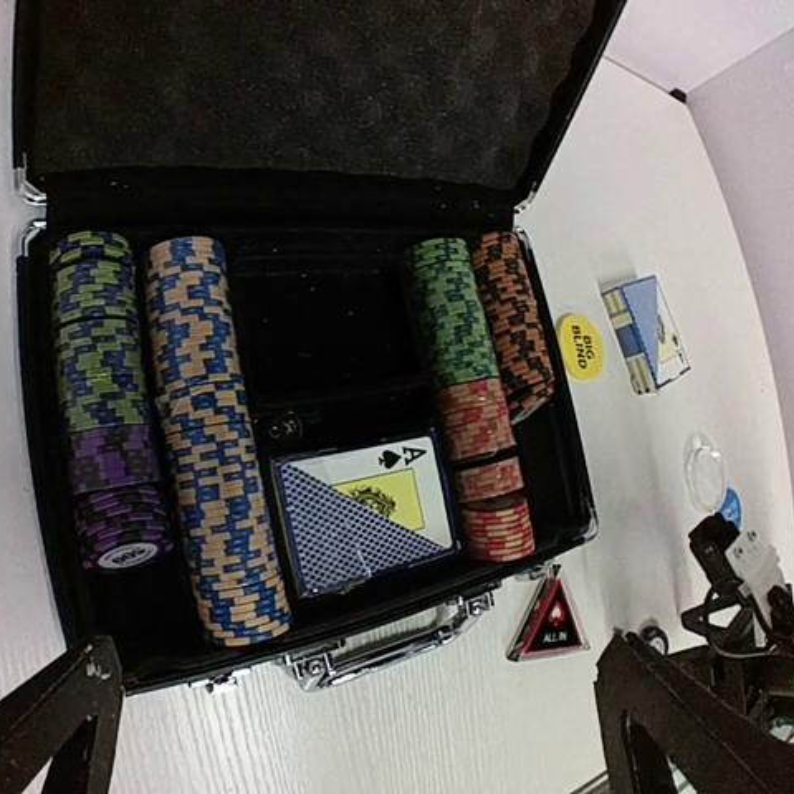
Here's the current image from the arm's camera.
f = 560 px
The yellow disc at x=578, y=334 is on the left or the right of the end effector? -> right
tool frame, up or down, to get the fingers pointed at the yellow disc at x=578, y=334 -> down
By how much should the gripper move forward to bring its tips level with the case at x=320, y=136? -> 23 cm
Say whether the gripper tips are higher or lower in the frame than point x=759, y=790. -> higher
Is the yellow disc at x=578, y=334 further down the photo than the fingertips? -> no
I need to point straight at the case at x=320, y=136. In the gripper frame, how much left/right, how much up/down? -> 2 cm left, 9 cm up
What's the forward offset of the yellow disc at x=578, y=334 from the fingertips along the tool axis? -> 32 cm
